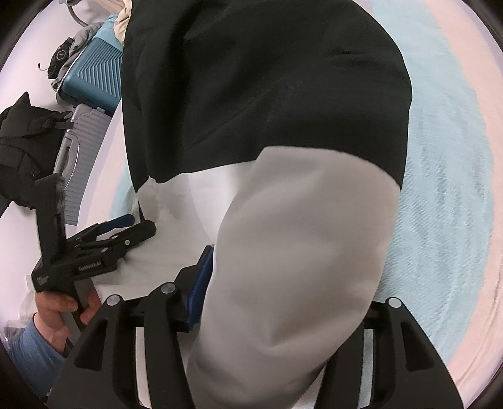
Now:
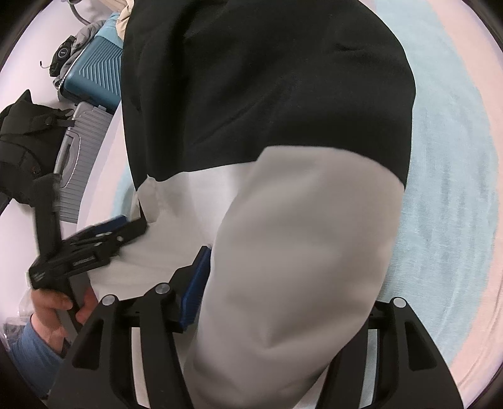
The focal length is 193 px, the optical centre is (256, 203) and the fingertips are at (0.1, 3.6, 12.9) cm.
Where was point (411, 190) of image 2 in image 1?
[407, 189]
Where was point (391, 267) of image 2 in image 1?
[387, 265]
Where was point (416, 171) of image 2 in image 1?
[411, 171]
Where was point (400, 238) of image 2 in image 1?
[397, 236]
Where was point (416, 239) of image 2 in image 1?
[412, 238]
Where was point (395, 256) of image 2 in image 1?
[391, 255]
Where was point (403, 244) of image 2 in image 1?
[400, 243]
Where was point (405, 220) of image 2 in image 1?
[402, 219]
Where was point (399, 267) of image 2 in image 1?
[396, 265]
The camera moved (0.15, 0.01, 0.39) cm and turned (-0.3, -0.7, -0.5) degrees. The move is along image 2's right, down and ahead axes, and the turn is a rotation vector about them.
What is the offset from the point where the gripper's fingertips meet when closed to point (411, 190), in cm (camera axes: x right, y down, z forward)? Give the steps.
Same point in image 1: (407, 189)
Lens distortion: too large to triangulate
Depth ≈ 12.3 cm
Right of the camera ≈ 13.0 cm
Down from the camera ≈ -1.1 cm
Offset = (right, down, depth) − fingertips = (13.0, -1.1, 12.3) − (0.1, 3.6, 12.9) = (12.9, -4.7, -0.6) cm
Would the fingertips close on that exact spot? no
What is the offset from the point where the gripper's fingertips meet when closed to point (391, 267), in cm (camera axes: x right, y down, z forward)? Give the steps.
Same point in image 1: (387, 265)
Lens distortion: too large to triangulate
Depth ≈ 11.9 cm
Right of the camera ≈ 10.6 cm
Down from the camera ≈ 5.1 cm
Offset = (right, down, depth) − fingertips = (10.6, 5.1, 11.9) − (0.1, 3.6, 12.9) = (10.5, 1.5, -1.0) cm
Would the fingertips close on that exact spot? no
